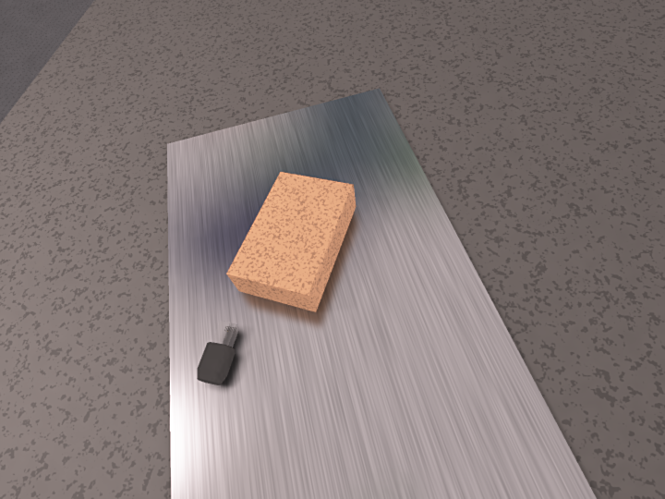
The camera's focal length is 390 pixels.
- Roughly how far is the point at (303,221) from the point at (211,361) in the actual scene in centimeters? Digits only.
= 11
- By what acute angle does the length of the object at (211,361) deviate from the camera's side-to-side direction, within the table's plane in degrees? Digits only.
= 78
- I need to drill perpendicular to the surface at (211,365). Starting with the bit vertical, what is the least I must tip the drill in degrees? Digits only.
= 1
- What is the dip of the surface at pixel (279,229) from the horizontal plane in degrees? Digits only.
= 0
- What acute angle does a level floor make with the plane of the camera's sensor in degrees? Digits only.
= 33
